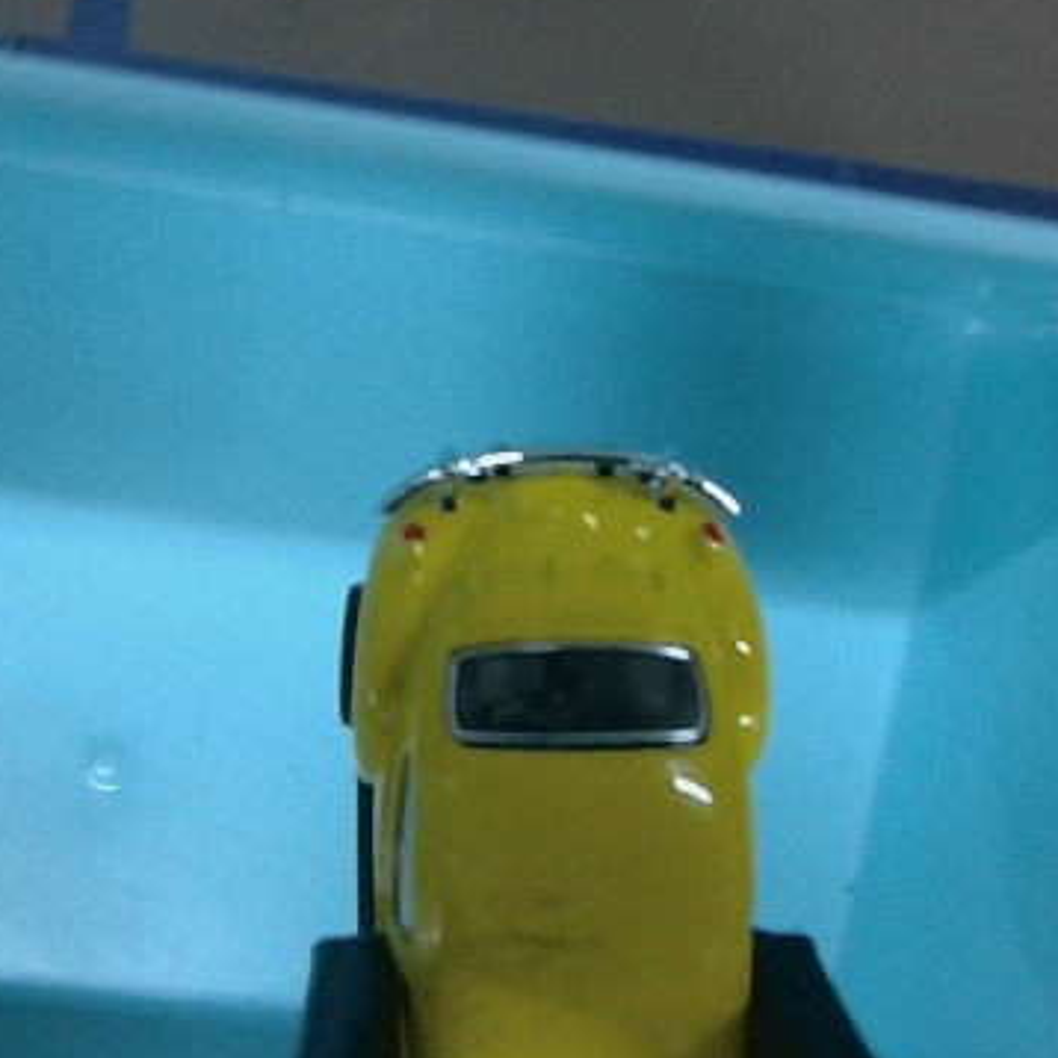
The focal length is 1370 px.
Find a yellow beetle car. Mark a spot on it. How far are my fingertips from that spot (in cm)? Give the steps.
Where the fingertips would meet: pixel (562, 1027), depth ≈ 16.0 cm
Yellow beetle car: pixel (554, 672), depth ≈ 13.5 cm
Ahead = object depth − fingertip depth = 13.5 − 16.0 = -2.5 cm
Right of the fingertips ≈ -0.2 cm
Down from the fingertips ≈ -4.4 cm
Straight-line distance = √(ahead² + right² + down²) = √((-2.5)² + (-0.2)² + (-4.4)²) = 5.1 cm
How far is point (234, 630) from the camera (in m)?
0.242
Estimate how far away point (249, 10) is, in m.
0.224
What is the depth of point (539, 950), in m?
0.132
